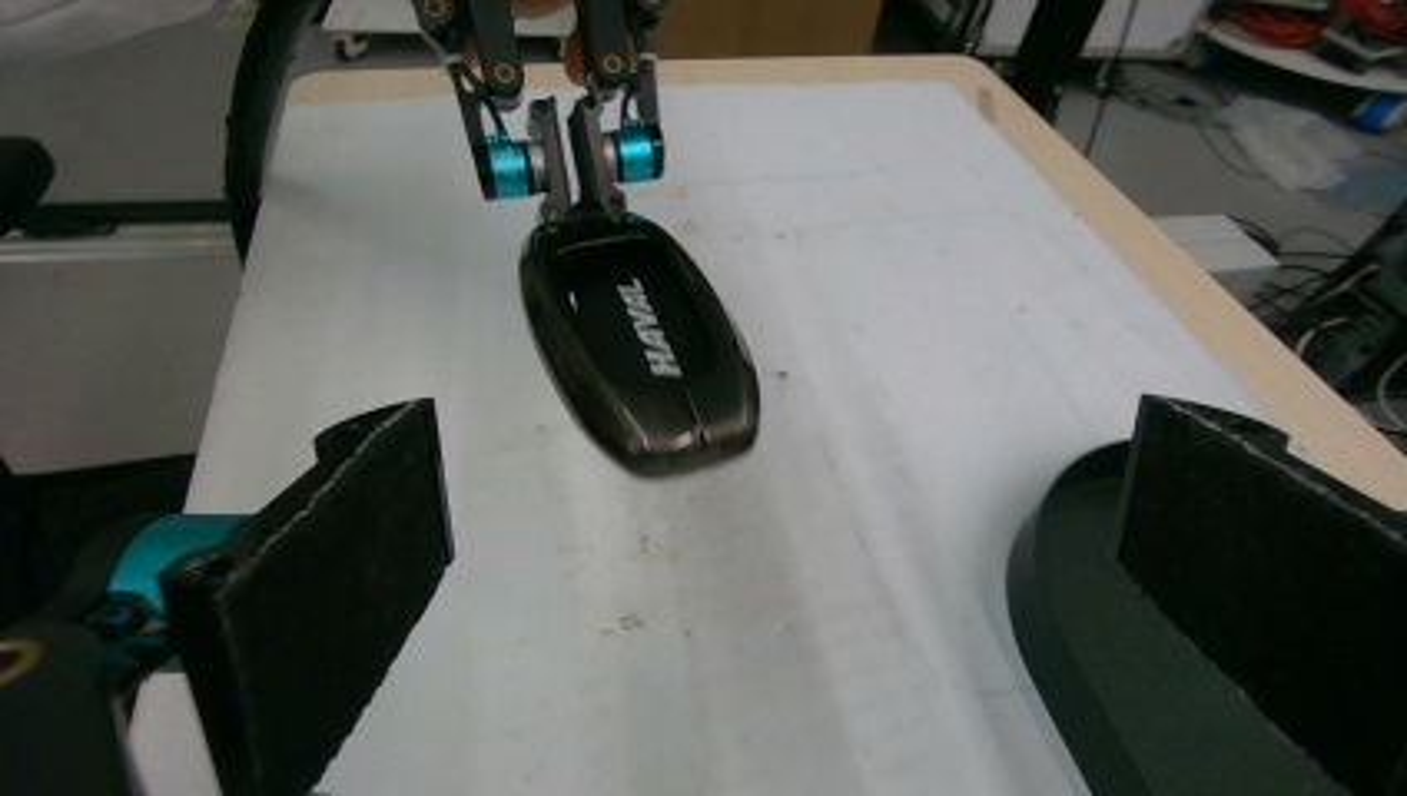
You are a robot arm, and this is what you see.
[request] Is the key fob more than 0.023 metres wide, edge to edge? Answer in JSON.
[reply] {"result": true}
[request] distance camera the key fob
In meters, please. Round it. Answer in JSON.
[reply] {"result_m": 0.15}
